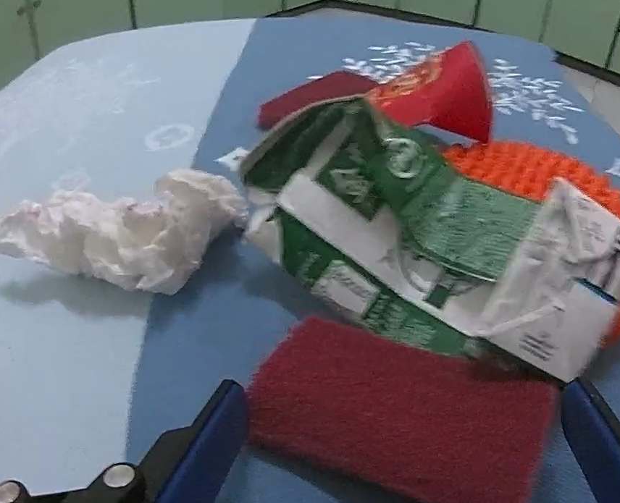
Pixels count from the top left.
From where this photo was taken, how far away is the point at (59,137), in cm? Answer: 27.5 centimetres
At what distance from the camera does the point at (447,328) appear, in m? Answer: 0.134 metres
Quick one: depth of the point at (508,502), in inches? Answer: 3.4 inches
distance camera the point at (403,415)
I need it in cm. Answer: 11.0 centimetres
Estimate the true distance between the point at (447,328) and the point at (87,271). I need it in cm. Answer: 13.8 centimetres
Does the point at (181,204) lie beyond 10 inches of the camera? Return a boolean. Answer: False
